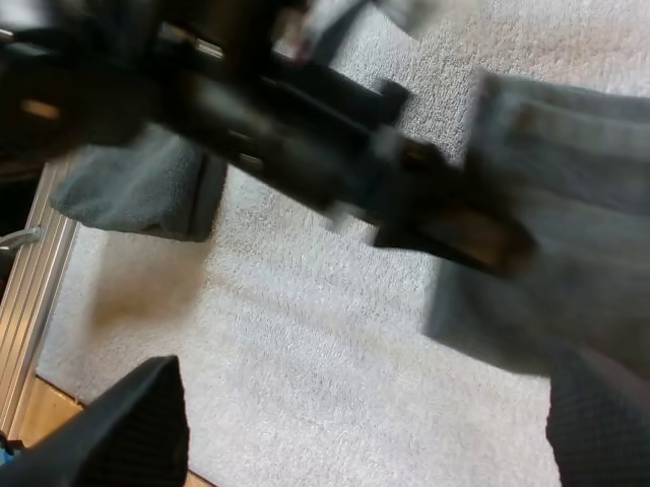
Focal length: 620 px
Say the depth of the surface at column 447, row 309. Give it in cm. about 39.9 centimeters
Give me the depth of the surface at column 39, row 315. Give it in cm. about 64.4 centimeters
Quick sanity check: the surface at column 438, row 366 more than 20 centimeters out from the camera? yes
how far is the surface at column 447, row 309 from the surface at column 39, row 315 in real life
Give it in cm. about 45.0 centimeters
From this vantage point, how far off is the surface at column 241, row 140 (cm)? about 25.3 centimeters
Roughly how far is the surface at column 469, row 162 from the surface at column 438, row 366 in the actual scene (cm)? about 13.7 centimeters
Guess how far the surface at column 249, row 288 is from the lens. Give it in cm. about 50.4 centimeters
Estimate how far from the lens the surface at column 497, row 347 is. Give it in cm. about 37.9 centimeters
